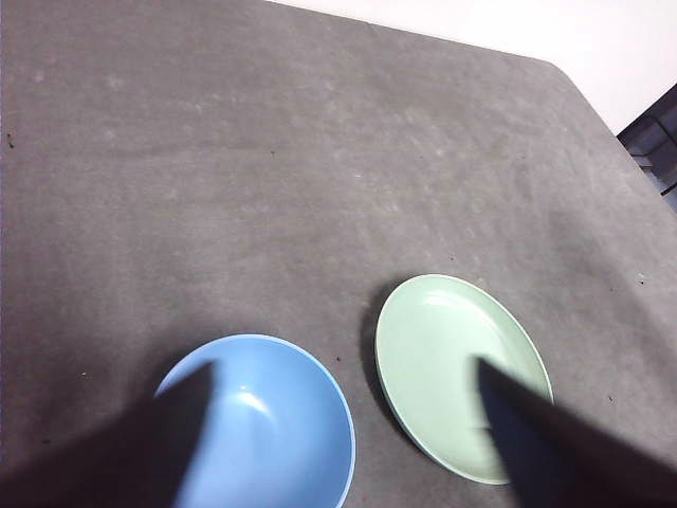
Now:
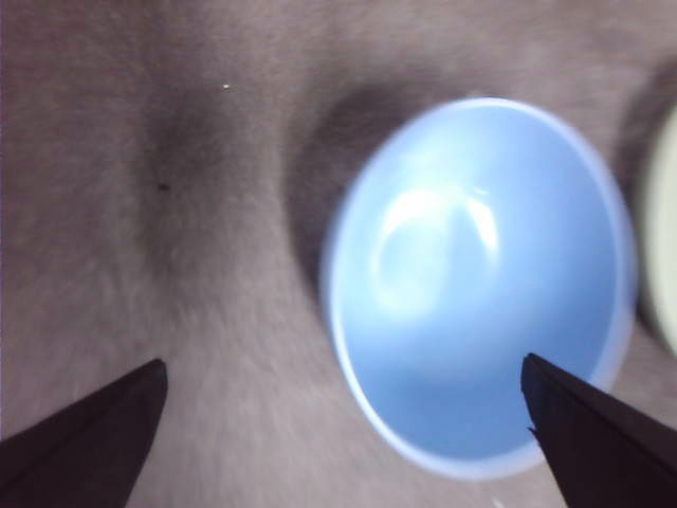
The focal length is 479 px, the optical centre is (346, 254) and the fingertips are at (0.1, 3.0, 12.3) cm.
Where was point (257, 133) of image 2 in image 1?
[106, 394]
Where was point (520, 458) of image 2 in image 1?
out of view
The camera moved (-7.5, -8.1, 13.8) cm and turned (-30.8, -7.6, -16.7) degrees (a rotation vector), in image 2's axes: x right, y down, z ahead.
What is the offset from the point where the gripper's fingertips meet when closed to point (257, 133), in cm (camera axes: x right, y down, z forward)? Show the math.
Match in image 1: (106, 394)
Lens distortion: small
Corrected for the turn = (106, 394) rotated by (30.8, 7.6, 16.7) degrees = (185, 68)
Parallax in x = 185 - 257 = -72 px
Pixels from centre = 185 - 346 = -161 px
Depth = (focal length * move right - pixels from centre * move ahead) / parallax = (479 * (-7.5) - (-161) * 13.8) / (-72) = (-3592.5 - (-2221.8)) / (-72) = -1370.7 / (-72) = 19.0 cm
Right of the camera = (x - centre x) * depth / focal length = (257 - 346) * 19.0 / 479 = -3.5 cm
Down from the camera = (y - centre y) * depth / focal length = (133 - 254) * 19.0 / 479 = -4.8 cm
From the fingertips = (right, down, depth) - fingertips = (-3.5, -4.8, 19.0) - (0.1, 3.0, 12.3) = (-3.6, -7.8, 6.7) cm
Between the fingers? no
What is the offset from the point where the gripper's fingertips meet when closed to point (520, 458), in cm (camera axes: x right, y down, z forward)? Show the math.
Match in image 1: out of view, so can't triangulate
Estimated depth ≈ 18.6 cm
Right of the camera = (x - centre x) * depth / focal length = (520 - 346) * 18.6 / 479 = 6.8 cm
Down from the camera = (y - centre y) * depth / focal length = (458 - 254) * 18.6 / 479 = 7.9 cm
From the fingertips = (right, down, depth) - fingertips = (6.8, 7.9, 18.6) - (0.1, 3.0, 12.3) = (6.7, 4.9, 6.3) cm
Between the fingers? no
